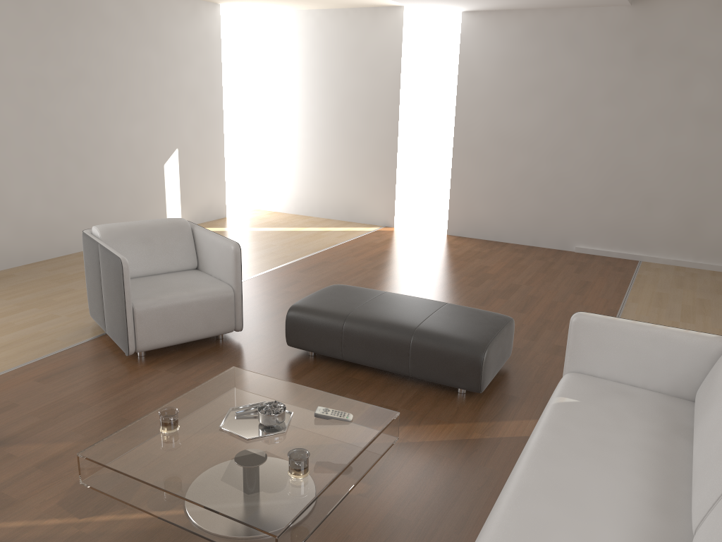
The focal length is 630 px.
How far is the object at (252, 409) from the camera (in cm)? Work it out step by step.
Endpoints: (237, 408), (266, 403)
Actual size ≈ 12.3 cm
Size in the image = √((266 - 237)² + (408 - 403)²) = 29 px
Depth = focal length · actual size / size in the image = 630 · 12.3 / 29 = 267.2 cm
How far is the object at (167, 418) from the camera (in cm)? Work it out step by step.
Endpoints: (167, 406), (167, 433)
Actual size ≈ 10.7 cm
Size in the image = 433 - 406 = 27 px
Depth = focal length · actual size / size in the image = 630 · 10.7 / 27 = 249.7 cm
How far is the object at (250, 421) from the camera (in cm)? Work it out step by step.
Endpoints: (225, 415), (286, 431)
Actual size ≈ 25.8 cm
Size in the image = √((286 - 225)² + (431 - 415)²) = 63 px
Depth = focal length · actual size / size in the image = 630 · 25.8 / 63 = 258.0 cm
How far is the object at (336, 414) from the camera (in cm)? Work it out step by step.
Endpoints: (315, 411), (352, 419)
Actual size ≈ 16.0 cm
Size in the image = √((352 - 315)² + (419 - 411)²) = 38 px
Depth = focal length · actual size / size in the image = 630 · 16.0 / 38 = 265.3 cm
